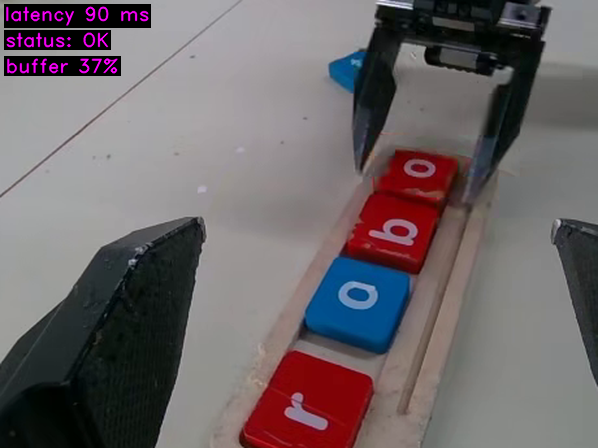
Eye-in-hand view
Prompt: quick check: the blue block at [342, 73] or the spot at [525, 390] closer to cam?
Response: spot at [525, 390]

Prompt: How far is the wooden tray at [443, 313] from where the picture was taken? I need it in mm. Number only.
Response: 187

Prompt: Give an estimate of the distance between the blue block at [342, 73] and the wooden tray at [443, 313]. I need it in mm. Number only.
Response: 187

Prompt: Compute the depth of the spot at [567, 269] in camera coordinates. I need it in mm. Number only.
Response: 97

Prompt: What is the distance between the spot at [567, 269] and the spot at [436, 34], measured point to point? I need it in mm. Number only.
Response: 169

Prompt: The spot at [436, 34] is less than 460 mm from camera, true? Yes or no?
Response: Yes.

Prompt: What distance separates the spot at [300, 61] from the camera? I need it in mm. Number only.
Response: 356

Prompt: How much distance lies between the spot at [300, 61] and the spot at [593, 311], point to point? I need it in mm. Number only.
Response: 302

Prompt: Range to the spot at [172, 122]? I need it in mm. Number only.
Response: 311

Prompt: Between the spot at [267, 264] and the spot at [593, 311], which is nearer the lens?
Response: spot at [593, 311]

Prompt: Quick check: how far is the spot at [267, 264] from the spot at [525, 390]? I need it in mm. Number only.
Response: 110

